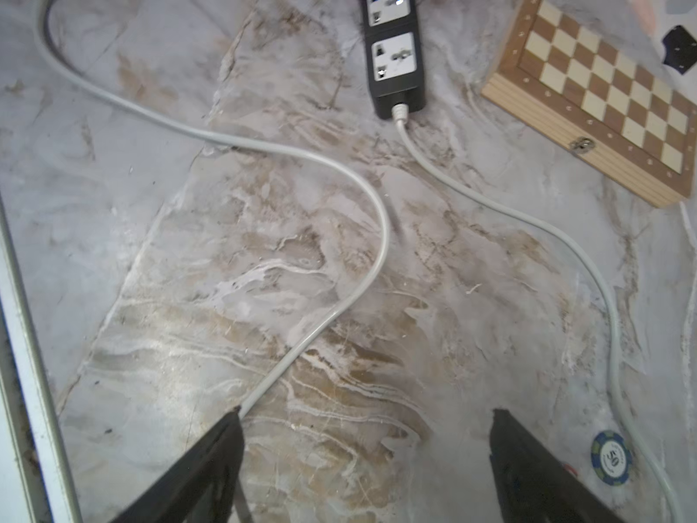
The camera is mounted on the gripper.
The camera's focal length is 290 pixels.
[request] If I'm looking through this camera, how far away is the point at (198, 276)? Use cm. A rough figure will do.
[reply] 23 centimetres
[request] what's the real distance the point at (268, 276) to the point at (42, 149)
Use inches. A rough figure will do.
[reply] 7 inches
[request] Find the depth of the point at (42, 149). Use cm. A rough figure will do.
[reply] 23 centimetres
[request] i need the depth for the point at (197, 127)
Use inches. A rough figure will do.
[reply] 10 inches
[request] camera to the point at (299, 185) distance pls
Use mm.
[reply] 252 millimetres
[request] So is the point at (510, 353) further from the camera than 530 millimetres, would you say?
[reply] no
